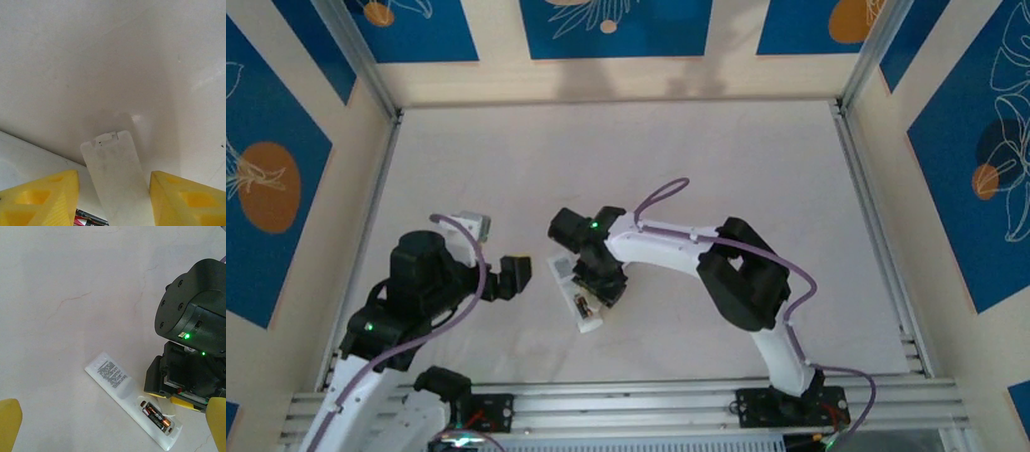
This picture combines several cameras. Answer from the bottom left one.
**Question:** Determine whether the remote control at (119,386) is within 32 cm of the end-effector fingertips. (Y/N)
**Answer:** Y

